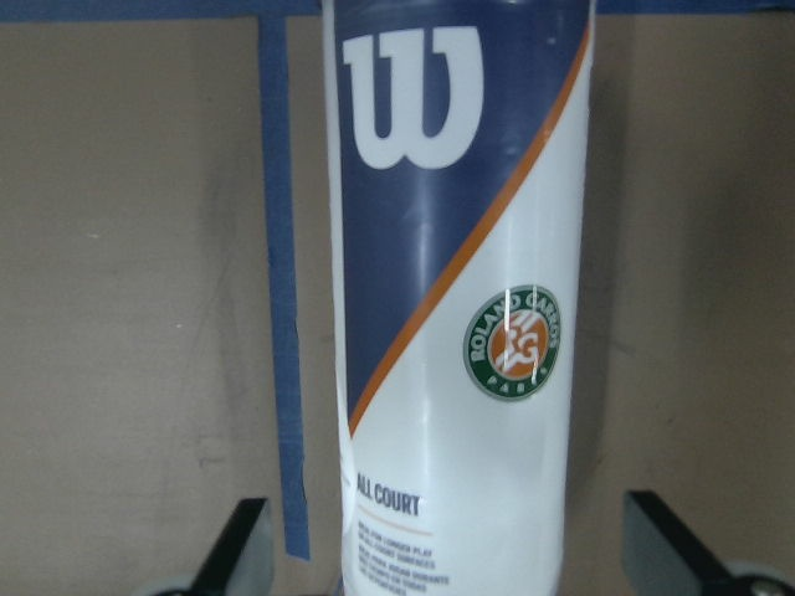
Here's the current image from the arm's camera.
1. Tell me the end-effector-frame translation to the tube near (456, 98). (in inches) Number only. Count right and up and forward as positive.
[+0.0, +4.2, -0.8]
